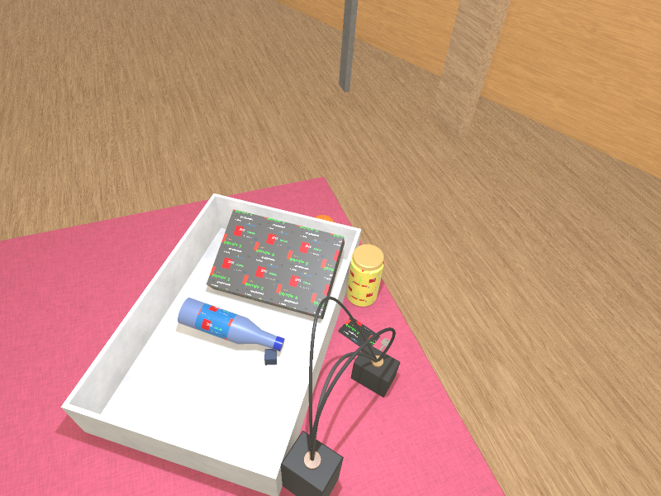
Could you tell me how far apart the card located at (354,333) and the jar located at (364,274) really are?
About 0.149 m.
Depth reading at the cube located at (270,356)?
About 0.974 m.
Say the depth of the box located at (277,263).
About 1.066 m.
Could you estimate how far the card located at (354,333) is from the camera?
About 1.056 m.
